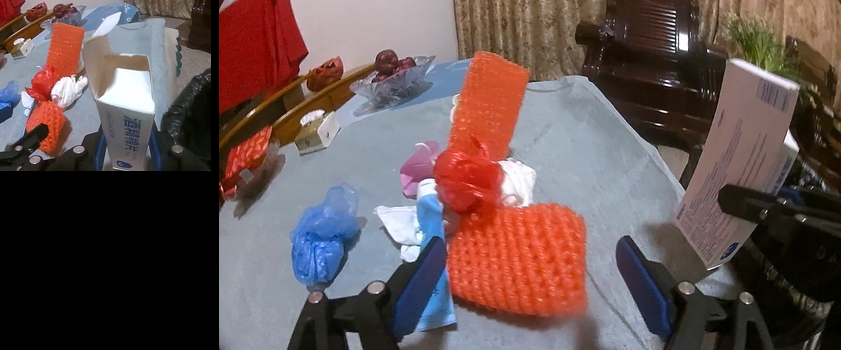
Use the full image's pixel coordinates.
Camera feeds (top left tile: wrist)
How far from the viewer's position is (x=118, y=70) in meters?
0.082

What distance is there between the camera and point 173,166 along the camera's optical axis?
0.063m

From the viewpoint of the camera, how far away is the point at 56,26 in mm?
261

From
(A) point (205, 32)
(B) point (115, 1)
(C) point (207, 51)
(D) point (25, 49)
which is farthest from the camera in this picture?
(B) point (115, 1)

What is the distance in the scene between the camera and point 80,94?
286 millimetres

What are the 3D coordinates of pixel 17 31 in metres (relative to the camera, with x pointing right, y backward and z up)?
(-0.858, -1.171, 0.501)

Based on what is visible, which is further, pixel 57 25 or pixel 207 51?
pixel 207 51

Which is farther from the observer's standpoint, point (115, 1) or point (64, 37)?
point (115, 1)

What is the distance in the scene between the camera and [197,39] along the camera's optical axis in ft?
3.411

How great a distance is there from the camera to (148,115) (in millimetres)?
73

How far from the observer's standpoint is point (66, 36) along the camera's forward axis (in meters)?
0.268

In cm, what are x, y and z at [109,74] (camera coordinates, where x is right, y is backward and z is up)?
(0.2, -7.9, 0.6)

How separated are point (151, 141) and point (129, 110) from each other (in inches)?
1.26

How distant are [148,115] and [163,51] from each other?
25.6 cm

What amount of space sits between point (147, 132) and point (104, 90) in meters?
0.036

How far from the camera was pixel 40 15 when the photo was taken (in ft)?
4.221

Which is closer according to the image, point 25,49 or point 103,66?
point 103,66

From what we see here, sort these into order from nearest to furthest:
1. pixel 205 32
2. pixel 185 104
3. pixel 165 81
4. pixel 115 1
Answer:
pixel 185 104, pixel 165 81, pixel 205 32, pixel 115 1

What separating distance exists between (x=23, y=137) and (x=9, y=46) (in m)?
1.359

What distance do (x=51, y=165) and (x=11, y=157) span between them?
0.191 ft

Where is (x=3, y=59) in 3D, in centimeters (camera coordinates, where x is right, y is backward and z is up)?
(-61.3, -72.4, 14.6)

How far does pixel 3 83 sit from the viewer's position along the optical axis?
0.498 meters

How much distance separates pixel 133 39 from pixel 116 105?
0.351m
